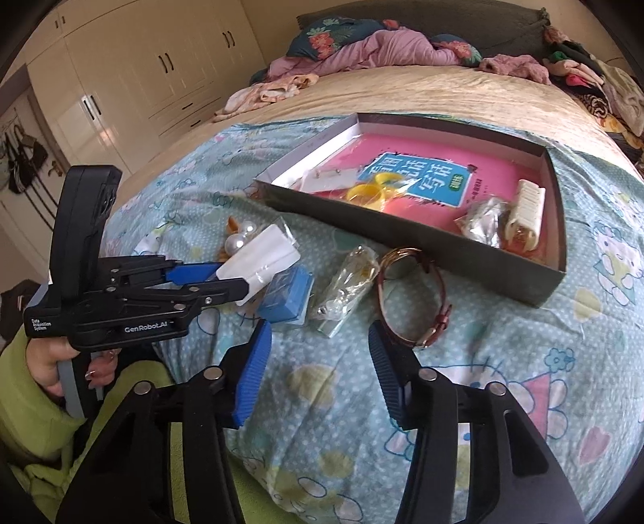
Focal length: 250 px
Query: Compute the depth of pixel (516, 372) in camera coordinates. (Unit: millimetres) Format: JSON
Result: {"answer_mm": 111}
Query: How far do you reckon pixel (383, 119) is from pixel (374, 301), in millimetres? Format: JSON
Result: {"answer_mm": 299}
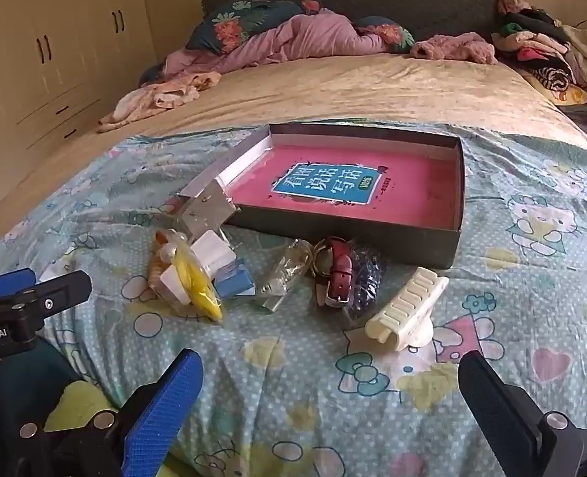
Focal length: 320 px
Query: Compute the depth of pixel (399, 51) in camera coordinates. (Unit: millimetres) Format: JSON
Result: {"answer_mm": 1331}
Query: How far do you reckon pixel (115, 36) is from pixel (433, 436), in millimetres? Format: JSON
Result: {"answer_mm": 3089}
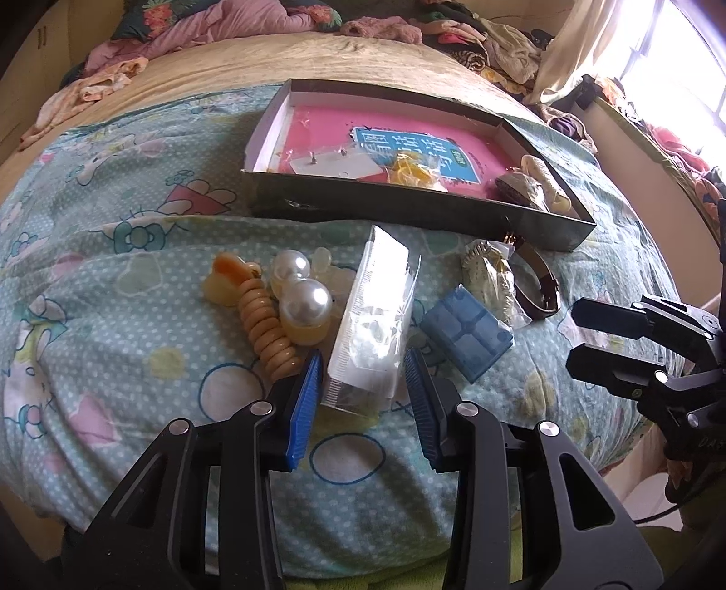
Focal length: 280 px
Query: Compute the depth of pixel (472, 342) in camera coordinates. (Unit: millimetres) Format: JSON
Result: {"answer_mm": 127}
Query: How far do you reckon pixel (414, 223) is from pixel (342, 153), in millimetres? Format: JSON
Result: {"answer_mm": 85}
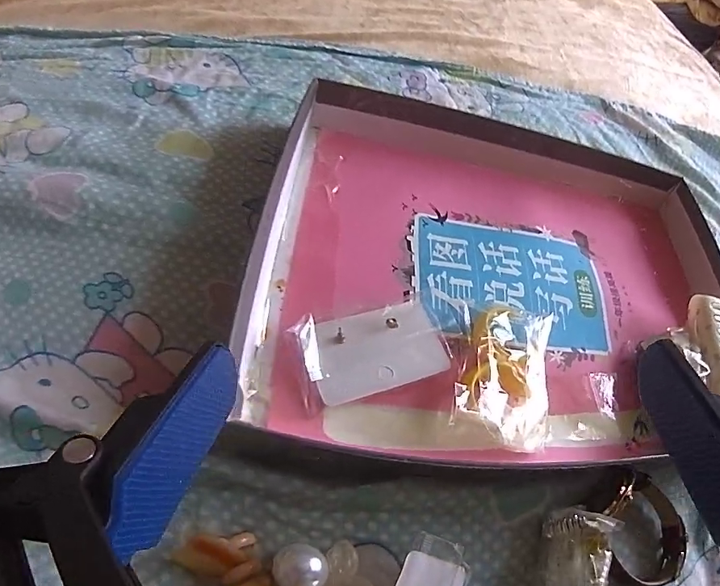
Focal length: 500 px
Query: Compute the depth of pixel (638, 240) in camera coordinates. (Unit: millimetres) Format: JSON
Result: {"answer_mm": 331}
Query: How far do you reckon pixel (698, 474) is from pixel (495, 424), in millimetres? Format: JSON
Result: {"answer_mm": 140}
